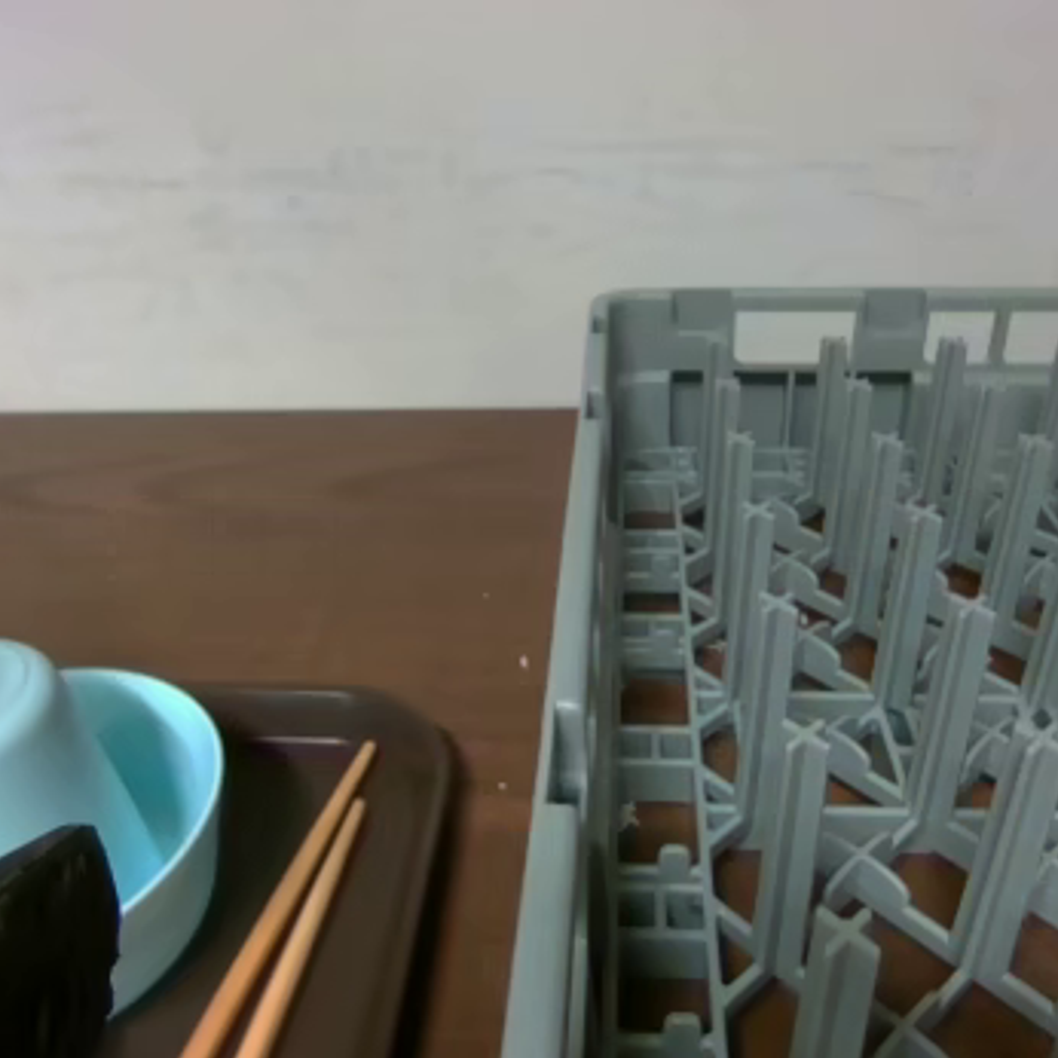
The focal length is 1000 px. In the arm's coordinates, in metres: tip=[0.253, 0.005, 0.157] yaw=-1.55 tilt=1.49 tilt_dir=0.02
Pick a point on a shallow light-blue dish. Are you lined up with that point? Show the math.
Shallow light-blue dish: at (142, 717)
Going straight down, the gripper lands: below the picture
Error right in the picture ≈ -0.141 m
Error up in the picture ≈ 0.179 m
Picture right, in the arm's axes = (cos(yaw), sin(yaw)) = (cos(-1.55), sin(-1.55)) = (0.021, -1.000)
Picture up, in the arm's axes = (-sin(yaw), cos(yaw)) = (1.000, 0.021)
Move = error right * picture right + error up * picture up = -0.141 * (0.021, -1.000) + 0.179 * (1.000, 0.021) = (0.176, 0.145) m
Goal = tip + move = (0.253, 0.005) + (0.176, 0.145) = (0.429, 0.150) m
Distance to move = sqrt(0.176^2 + 0.145^2) = 0.228 m
Lined up (within 0.02 m)? 0.228 >= 0.02, so no
